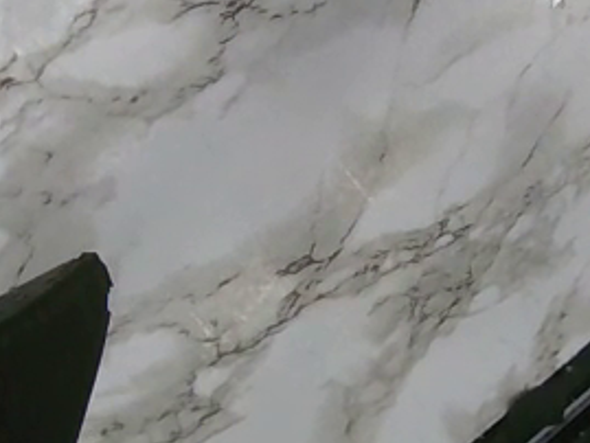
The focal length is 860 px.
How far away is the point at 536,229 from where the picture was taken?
0.311m

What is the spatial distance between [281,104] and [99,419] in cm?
13.0

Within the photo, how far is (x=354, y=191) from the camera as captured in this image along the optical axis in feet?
0.992

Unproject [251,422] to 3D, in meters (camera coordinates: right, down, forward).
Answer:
(-0.015, 0.074, 0.325)

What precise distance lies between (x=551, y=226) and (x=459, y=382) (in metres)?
0.069

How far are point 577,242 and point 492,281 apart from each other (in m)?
0.036

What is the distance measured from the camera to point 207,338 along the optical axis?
1.030ft

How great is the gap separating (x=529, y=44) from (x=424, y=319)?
0.351 feet

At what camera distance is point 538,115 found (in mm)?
299

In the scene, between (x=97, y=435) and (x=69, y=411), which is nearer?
(x=69, y=411)

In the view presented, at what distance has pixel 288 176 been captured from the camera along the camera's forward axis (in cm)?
29.9

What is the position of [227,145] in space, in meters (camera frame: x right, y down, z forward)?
(-0.022, -0.026, 0.295)

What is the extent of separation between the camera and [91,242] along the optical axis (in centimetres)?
30.1

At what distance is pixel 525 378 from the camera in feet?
1.077

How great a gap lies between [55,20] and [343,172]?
0.346 feet

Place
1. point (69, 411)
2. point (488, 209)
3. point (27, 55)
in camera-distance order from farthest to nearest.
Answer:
point (488, 209), point (27, 55), point (69, 411)

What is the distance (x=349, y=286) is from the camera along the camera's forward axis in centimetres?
31.2

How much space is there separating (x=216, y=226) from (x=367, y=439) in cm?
10.2

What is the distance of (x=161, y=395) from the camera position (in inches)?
12.55

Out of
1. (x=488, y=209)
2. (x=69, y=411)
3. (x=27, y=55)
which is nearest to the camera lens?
(x=69, y=411)

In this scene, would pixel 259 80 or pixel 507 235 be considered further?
pixel 507 235

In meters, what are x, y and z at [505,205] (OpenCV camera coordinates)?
(0.077, -0.006, 0.308)

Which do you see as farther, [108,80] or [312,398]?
[312,398]
